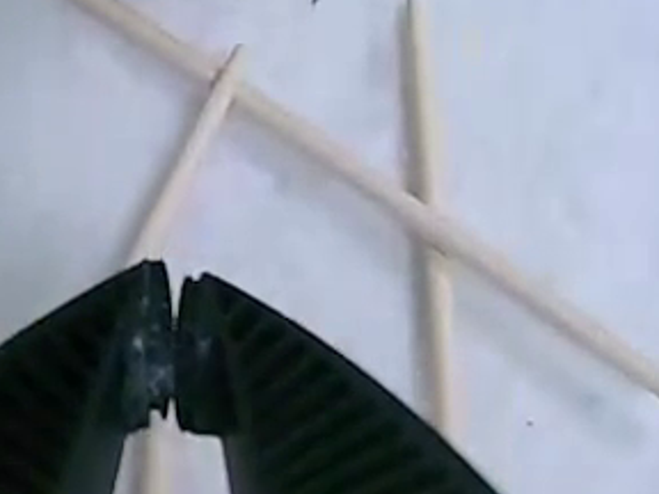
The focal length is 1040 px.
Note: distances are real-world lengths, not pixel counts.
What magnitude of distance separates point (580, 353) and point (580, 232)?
2.5cm

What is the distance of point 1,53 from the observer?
240mm

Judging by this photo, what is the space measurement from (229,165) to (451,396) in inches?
2.65

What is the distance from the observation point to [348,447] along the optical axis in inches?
4.11

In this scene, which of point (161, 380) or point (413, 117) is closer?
point (161, 380)

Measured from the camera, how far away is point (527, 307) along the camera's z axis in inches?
8.42

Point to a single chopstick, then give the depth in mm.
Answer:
(197, 138), 228 mm

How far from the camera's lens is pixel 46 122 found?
0.233 m

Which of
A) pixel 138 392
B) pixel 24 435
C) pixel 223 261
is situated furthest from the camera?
pixel 223 261

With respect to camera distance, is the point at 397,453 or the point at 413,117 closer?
the point at 397,453

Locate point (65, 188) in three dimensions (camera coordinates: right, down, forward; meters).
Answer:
(-0.059, -0.013, 0.226)

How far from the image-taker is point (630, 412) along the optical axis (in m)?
0.206

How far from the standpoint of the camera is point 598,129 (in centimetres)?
22.7

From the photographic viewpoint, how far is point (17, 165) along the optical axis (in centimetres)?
22.9

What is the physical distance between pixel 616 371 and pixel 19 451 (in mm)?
139

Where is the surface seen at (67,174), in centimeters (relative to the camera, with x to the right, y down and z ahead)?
(-5.8, -1.6, 22.8)

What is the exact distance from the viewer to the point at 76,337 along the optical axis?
0.119 meters

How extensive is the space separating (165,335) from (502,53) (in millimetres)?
133
